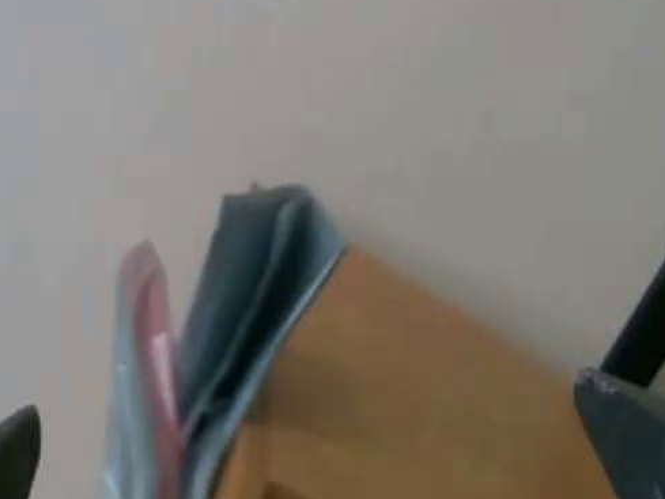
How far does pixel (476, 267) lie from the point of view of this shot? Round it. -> Along the camera's viewing axis, pixel (476, 267) is 26 inches out.
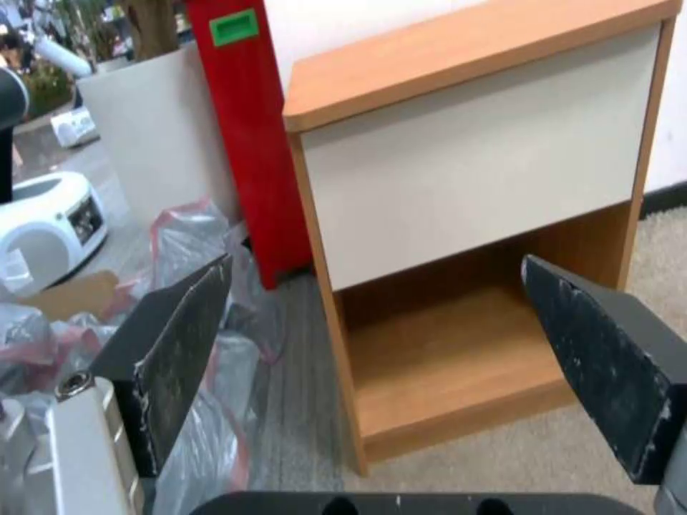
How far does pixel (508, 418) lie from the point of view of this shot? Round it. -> Along the camera's viewing axis, pixel (508, 418) is 22 inches out.
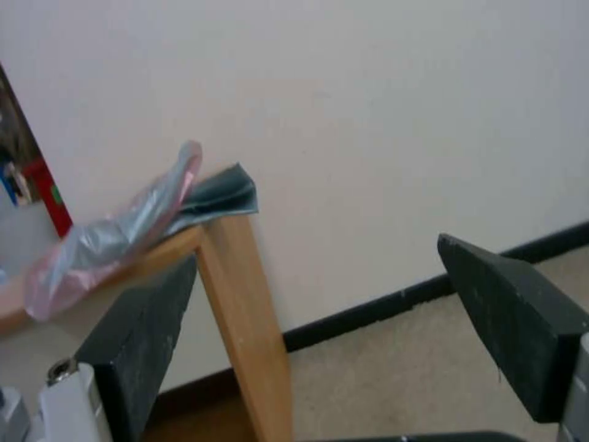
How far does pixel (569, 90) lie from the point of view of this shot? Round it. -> Along the camera's viewing axis, pixel (569, 90) is 28 inches out.
